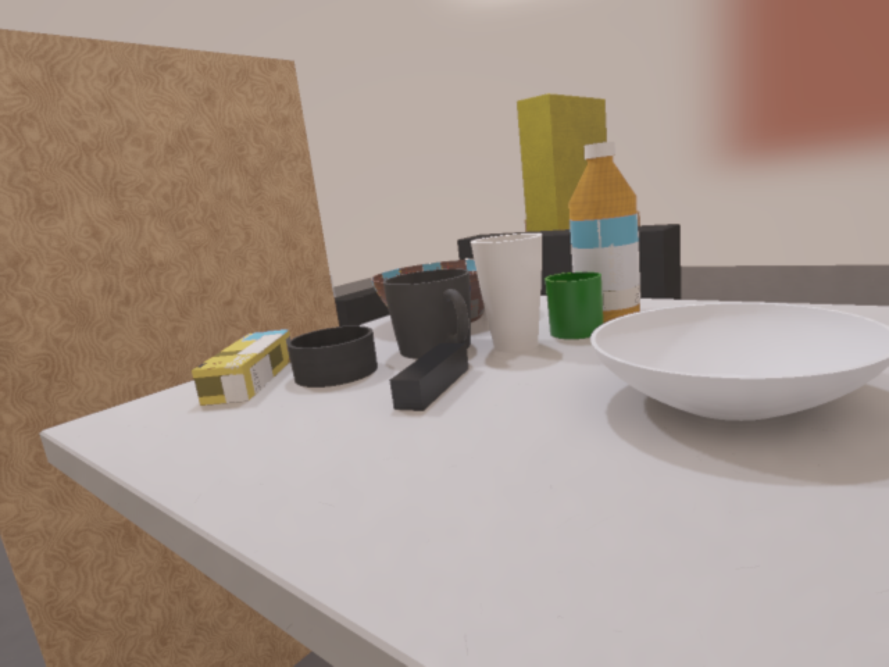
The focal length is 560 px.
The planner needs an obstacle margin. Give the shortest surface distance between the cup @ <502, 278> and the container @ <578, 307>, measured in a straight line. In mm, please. 13
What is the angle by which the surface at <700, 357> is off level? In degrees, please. 33
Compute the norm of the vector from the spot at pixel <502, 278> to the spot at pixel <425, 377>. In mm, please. 138
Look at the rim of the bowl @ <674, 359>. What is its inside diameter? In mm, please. 166
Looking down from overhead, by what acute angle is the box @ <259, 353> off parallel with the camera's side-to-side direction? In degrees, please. 87
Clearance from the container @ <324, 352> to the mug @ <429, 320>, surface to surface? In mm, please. 24
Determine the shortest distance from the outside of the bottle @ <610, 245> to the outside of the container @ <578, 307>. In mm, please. 7
